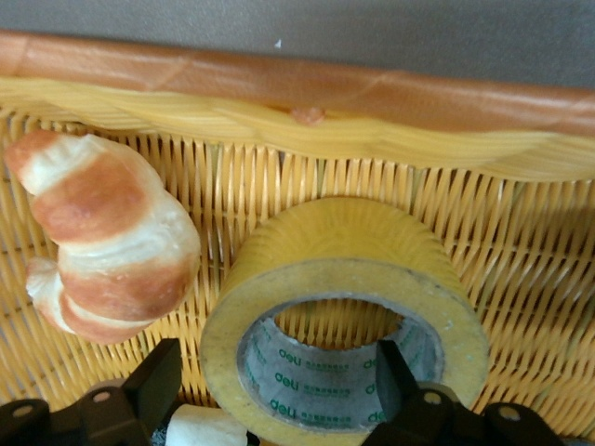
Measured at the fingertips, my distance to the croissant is 9.0 centimeters.
